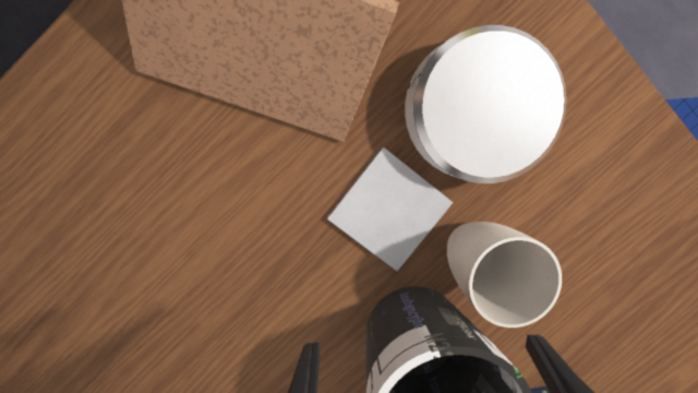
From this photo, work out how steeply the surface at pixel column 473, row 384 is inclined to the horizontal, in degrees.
Approx. 85°.
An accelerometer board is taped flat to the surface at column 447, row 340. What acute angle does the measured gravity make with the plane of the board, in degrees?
Approx. 3°.
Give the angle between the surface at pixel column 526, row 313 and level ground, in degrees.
Approx. 90°.
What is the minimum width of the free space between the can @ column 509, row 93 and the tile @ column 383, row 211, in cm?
Approx. 1.0cm.
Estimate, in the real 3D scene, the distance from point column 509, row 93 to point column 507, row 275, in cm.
Approx. 10.7cm.
